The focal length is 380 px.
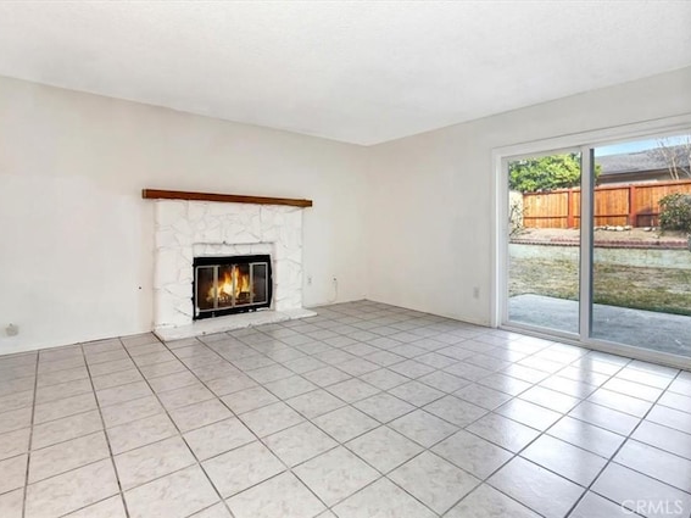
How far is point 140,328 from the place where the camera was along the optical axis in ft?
13.1

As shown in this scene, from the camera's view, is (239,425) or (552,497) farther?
(239,425)

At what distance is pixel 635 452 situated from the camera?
1.84m

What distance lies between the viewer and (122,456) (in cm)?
185

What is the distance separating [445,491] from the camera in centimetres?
158

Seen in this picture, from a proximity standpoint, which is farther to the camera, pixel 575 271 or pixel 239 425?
pixel 575 271

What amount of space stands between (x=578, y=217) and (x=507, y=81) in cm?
147

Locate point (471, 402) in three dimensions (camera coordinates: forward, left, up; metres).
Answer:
(2.39, -0.80, -0.92)

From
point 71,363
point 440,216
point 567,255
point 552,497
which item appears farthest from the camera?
point 440,216

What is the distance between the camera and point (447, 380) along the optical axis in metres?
2.74

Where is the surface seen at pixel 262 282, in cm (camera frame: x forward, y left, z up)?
(489, 106, -30)

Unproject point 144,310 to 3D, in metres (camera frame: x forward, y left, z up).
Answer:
(4.02, 2.11, -0.54)

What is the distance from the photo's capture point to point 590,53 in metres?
2.65

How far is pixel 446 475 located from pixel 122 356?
2867mm

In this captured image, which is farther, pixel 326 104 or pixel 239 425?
pixel 326 104

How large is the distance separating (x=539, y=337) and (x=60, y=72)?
4.97m

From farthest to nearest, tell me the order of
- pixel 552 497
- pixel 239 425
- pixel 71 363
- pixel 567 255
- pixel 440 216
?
pixel 440 216 → pixel 567 255 → pixel 71 363 → pixel 239 425 → pixel 552 497

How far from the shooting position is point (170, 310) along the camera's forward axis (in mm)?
4078

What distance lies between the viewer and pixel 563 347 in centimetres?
348

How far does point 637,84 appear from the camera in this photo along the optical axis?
3.07 metres

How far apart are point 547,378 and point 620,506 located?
1.35 metres

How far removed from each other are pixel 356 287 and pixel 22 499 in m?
4.52

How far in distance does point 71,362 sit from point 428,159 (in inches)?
170
